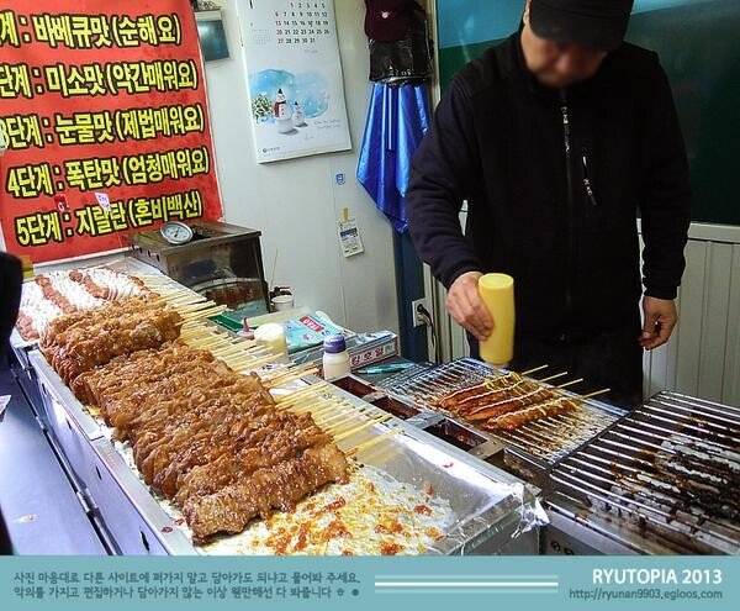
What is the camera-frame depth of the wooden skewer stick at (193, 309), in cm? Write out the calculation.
Edge pixels: (173, 308), (221, 306)
Actual size across the line of sight ≈ 20.4 cm
Size in the image = √((221 − 173)² + (308 − 306)²) = 48 px
Focal length ≈ 620 px
Depth = focal length × actual size ÷ size in the image = 620 × 20.4 ÷ 48 = 263.5 cm
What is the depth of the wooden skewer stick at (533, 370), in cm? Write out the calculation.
Edge pixels: (521, 374), (548, 365)
Actual size across the line of sight ≈ 9.7 cm
Size in the image = √((548 − 521)² + (374 − 365)²) = 28 px
Depth = focal length × actual size ÷ size in the image = 620 × 9.7 ÷ 28 = 214.8 cm
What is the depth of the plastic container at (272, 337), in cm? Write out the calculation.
Edge pixels: (254, 339), (286, 339)
Actual size across the line of sight ≈ 13.7 cm
Size in the image = 286 − 254 = 32 px
Depth = focal length × actual size ÷ size in the image = 620 × 13.7 ÷ 32 = 265.4 cm
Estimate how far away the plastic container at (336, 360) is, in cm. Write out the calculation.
Edge pixels: (336, 334), (336, 379)
Actual size across the line of sight ≈ 18.2 cm
Size in the image = 379 − 334 = 45 px
Depth = focal length × actual size ÷ size in the image = 620 × 18.2 ÷ 45 = 250.8 cm
